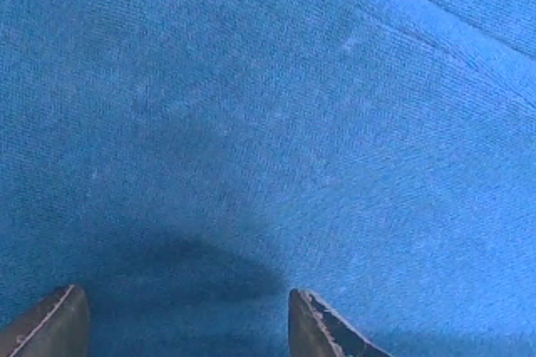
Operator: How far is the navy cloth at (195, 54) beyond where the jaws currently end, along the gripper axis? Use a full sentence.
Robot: The axial distance from the jaws to the navy cloth at (195, 54) is 31 mm.
